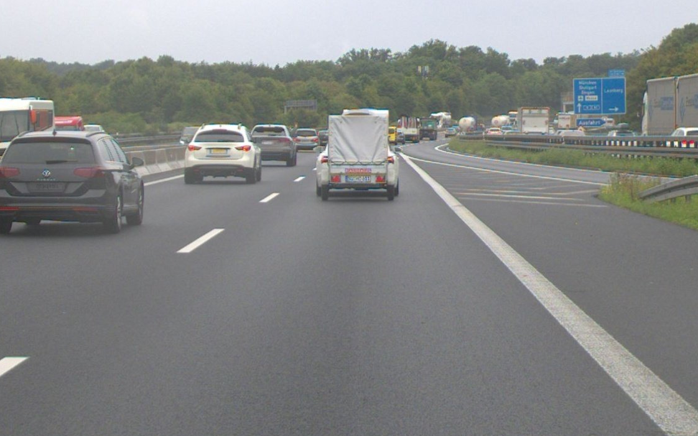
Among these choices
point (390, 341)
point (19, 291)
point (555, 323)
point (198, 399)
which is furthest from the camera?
point (19, 291)

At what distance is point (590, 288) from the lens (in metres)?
20.2

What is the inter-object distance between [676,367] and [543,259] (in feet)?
37.0

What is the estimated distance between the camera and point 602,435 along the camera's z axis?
1063cm

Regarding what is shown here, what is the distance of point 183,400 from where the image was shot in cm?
1191

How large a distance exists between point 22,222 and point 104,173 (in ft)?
5.71

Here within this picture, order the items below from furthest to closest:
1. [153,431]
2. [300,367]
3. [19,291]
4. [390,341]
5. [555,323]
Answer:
[19,291] > [555,323] > [390,341] > [300,367] > [153,431]

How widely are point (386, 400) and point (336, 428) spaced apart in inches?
48.0

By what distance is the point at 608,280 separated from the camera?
2125cm

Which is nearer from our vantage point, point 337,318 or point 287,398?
point 287,398

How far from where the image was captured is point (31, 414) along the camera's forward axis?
1132 cm

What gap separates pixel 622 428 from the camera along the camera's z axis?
11.0 metres

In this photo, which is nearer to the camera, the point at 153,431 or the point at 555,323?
the point at 153,431

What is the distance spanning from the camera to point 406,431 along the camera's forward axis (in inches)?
428

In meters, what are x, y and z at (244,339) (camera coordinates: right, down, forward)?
(-0.74, 0.86, 15.18)

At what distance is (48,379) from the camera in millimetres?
12985

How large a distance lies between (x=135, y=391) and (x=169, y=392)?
0.21 meters

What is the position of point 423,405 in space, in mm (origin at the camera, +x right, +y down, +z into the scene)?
(415, 1032, 11856)

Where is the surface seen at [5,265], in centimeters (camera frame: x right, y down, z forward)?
(-376, 51, 2347)

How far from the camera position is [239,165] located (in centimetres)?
5719

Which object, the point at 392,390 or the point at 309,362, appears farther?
the point at 309,362

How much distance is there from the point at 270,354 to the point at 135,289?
553cm

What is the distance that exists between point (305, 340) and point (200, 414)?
4327mm
